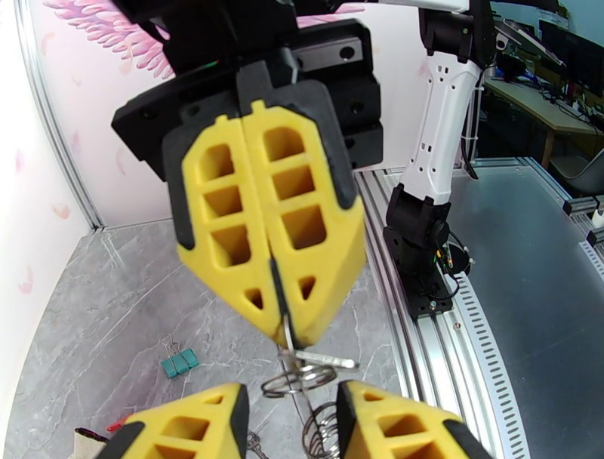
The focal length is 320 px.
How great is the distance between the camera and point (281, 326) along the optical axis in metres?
0.076

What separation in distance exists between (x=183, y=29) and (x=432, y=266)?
1.493 ft

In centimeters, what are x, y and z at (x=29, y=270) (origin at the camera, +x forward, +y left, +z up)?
(51.0, 60.8, -7.8)

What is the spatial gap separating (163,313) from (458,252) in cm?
51.7

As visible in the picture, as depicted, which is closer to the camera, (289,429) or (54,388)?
(289,429)

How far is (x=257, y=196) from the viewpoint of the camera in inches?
3.22

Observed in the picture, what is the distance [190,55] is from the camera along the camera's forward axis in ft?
0.341

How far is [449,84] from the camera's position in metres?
0.309

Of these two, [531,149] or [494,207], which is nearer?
[494,207]

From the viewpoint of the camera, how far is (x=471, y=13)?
0.238m

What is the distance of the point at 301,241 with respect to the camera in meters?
0.085

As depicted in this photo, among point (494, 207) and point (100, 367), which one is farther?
point (494, 207)

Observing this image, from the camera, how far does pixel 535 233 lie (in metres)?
0.505

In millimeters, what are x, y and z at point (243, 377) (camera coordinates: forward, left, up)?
(393, 70, -190)

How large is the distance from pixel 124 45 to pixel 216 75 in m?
0.653

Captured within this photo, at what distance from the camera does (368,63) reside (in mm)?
108

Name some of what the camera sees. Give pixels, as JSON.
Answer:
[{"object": "keys", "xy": [301, 376]}, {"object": "keyring", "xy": [288, 331]}]

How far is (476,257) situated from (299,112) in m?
0.521
